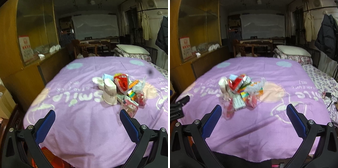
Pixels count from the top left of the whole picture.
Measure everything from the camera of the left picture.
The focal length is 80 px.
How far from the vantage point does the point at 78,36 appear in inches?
114.97

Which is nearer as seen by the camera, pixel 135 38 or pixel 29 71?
pixel 29 71

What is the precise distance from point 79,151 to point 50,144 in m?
0.103

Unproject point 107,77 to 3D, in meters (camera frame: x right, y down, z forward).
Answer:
(0.116, -0.034, 0.379)

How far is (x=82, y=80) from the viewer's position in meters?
0.464

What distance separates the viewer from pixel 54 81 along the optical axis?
0.516 metres

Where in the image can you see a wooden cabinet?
(7, 41)

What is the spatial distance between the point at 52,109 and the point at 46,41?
96.7cm

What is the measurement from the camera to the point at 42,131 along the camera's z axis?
0.067m

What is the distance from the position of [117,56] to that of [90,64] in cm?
101.8

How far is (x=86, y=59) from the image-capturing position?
86.7cm

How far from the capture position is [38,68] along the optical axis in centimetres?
47.0

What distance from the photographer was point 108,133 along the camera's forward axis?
0.197 m

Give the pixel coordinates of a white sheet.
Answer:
[95, 25]

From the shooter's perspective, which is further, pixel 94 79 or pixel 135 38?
pixel 135 38

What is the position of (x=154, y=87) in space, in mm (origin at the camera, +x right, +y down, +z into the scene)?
(393, 15, 310)

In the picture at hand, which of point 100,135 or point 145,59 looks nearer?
point 100,135

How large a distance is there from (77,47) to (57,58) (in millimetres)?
622

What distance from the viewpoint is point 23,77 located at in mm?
483
